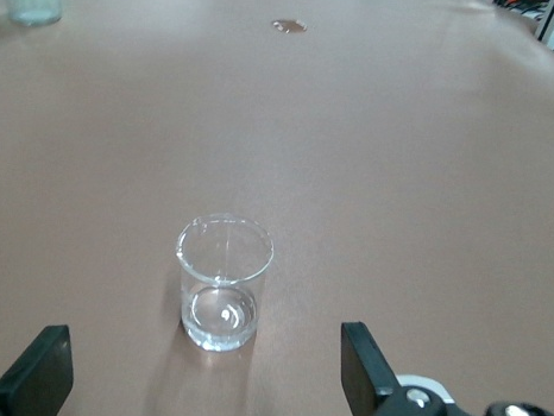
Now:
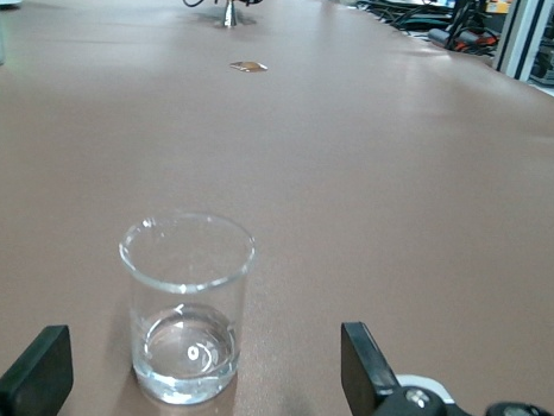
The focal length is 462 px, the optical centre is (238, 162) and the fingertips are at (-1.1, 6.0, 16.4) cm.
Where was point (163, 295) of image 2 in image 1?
[204, 281]
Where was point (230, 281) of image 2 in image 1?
[254, 277]
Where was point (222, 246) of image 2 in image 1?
[251, 246]
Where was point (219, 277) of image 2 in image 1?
[246, 275]
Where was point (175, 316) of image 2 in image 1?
[212, 287]
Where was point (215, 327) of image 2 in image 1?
[242, 296]
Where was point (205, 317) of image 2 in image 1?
[235, 289]
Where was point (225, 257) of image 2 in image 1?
[252, 256]
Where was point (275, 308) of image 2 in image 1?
[289, 281]
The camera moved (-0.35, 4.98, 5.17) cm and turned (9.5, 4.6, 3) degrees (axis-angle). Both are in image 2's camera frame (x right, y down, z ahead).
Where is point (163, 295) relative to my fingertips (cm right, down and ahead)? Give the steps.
In image 1: (204, 281)
Lens distortion: small
Corrected for the turn = (204, 281) rotated by (-9.5, -4.6, -3) degrees = (172, 371)
Disparity in y = 371 - 295 = 76 px
Pixels from centre = 371 - 162 = 209 px
Depth = (focal length · move down - pixels from centre · move ahead) / disparity = (462 · 4.98 - 209 · 5.17) / 76 = (2300.76 - 1080.53) / 76 = 1220.23 / 76 = 16.1 cm
Right of the camera = (x - centre x) · depth / focal length = (163 - 238) · 16.1 / 462 = -2.6 cm
Down from the camera = (y - centre y) · depth / focal length = (295 - 162) · 16.1 / 462 = 4.6 cm
From the fingertips = (right, down, depth) - fingertips = (-2.6, 4.6, 16.1) - (-1.1, 6.0, 16.4) = (-1.5, -1.4, -0.3) cm
Would the fingertips close on that exact spot? maybe
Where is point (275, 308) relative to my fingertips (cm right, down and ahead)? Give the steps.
In image 1: (289, 281)
Lens distortion: small
Corrected for the turn = (289, 281) rotated by (-9.5, -4.6, -3) degrees = (262, 364)
Disparity in y = 364 - 308 = 56 px
Pixels from centre = 364 - 162 = 202 px
Depth = (focal length · move down - pixels from centre · move ahead) / disparity = (462 · 4.98 - 202 · 5.17) / 56 = (2300.76 - 1044.34) / 56 = 1256.42 / 56 = 22.4 cm
Right of the camera = (x - centre x) · depth / focal length = (275 - 238) · 22.4 / 462 = 1.8 cm
Down from the camera = (y - centre y) · depth / focal length = (308 - 162) · 22.4 / 462 = 7.1 cm
From the fingertips = (right, down, depth) - fingertips = (1.8, 7.1, 22.4) - (-1.1, 6.0, 16.4) = (2.9, 1.1, 6.0) cm
Would the fingertips close on that exact spot? no
